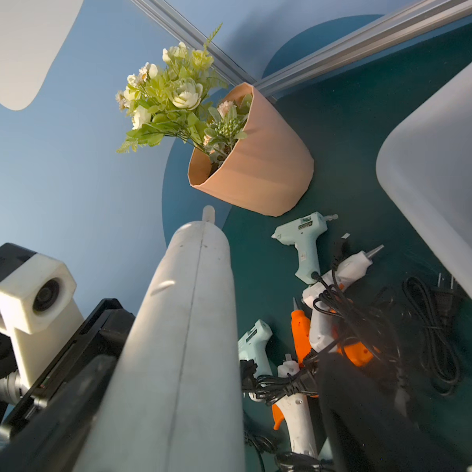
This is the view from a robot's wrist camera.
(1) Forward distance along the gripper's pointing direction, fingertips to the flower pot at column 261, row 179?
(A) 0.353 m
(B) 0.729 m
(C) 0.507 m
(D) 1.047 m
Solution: A
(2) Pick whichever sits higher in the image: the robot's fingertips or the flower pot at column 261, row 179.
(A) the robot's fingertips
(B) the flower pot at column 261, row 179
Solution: B
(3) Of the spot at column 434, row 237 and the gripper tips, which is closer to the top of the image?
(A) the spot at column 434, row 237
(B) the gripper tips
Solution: A
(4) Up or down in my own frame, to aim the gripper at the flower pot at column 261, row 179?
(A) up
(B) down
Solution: B
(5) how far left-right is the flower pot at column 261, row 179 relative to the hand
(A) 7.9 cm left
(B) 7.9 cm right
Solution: B
